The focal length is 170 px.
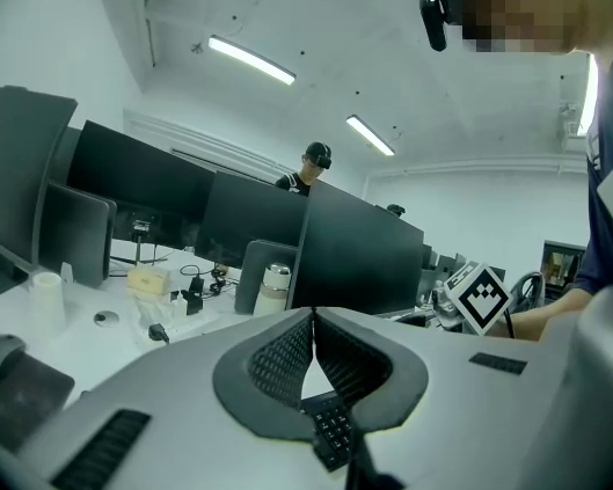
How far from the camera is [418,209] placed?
3.12m

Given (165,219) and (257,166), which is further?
(257,166)

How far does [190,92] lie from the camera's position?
2048 millimetres

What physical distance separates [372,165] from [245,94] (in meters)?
3.45

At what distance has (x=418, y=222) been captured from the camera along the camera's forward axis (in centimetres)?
309.3

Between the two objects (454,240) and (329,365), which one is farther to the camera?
(454,240)

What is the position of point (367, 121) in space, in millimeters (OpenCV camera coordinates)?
(1192, -2369, 2763)

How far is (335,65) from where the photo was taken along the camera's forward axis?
5.747 ft

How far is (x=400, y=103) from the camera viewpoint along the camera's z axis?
2114 millimetres

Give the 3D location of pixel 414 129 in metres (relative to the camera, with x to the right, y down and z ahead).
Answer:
(2.059, -2.151, 2.559)

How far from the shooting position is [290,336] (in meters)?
0.09

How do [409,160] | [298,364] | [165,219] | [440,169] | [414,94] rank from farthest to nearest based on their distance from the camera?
[409,160] → [440,169] → [414,94] → [165,219] → [298,364]

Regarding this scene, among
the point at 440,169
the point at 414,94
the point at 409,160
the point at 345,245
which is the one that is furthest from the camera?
the point at 409,160

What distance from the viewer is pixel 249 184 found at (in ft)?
2.19

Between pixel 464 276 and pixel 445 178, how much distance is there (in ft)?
12.48

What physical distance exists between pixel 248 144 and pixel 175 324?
3.27 m

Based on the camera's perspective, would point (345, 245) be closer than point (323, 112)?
Yes

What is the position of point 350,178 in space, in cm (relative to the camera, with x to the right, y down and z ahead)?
(109.2, -162.1, 403.8)

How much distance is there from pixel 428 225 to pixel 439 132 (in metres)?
1.79

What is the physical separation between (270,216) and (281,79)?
7.340 ft

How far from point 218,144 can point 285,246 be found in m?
2.90

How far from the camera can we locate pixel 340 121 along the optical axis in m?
2.94

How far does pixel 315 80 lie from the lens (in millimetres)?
2102
